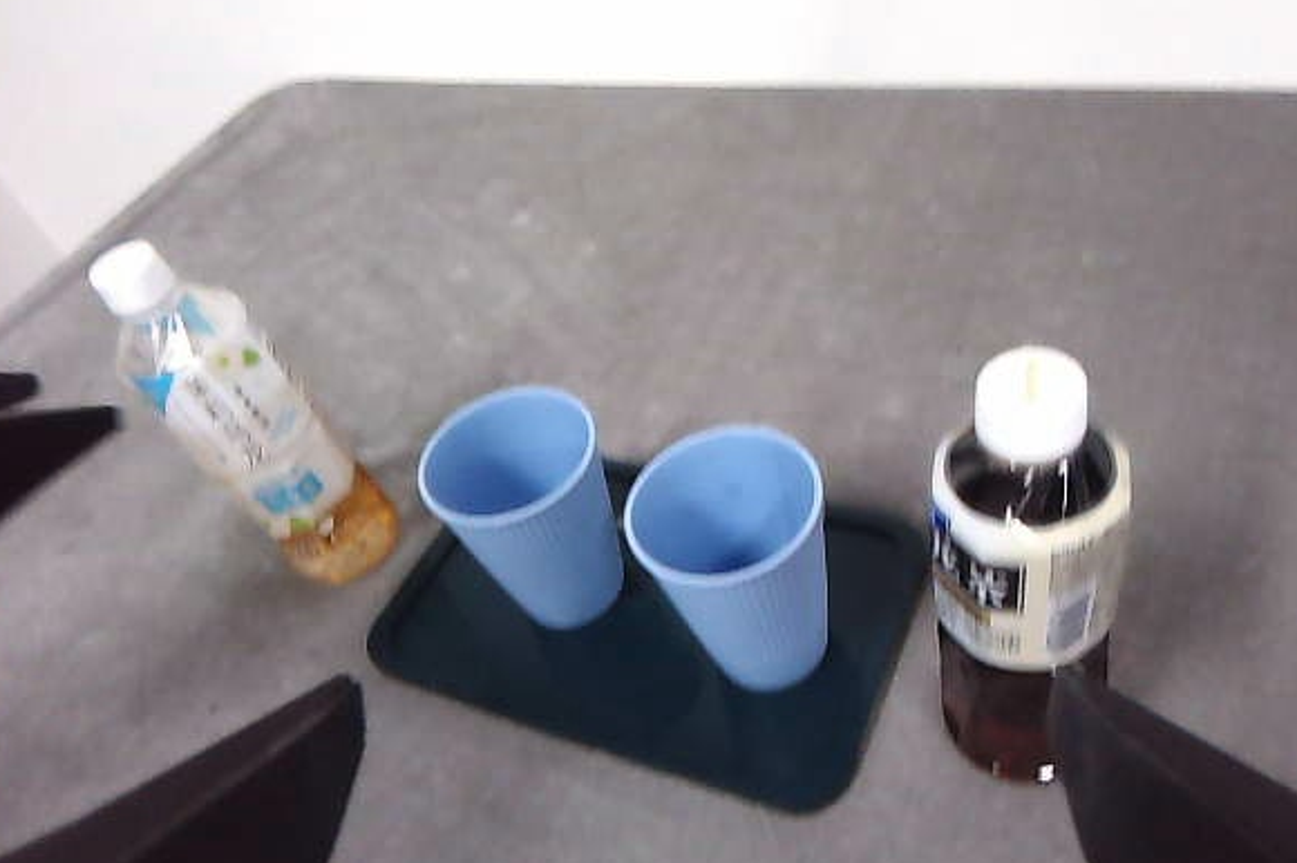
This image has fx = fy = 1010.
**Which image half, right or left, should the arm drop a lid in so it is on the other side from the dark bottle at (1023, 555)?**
left

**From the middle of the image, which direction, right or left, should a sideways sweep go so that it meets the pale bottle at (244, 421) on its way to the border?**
left

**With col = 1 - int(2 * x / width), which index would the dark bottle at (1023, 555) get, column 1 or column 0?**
column 0

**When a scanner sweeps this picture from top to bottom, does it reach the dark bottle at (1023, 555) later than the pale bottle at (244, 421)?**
yes

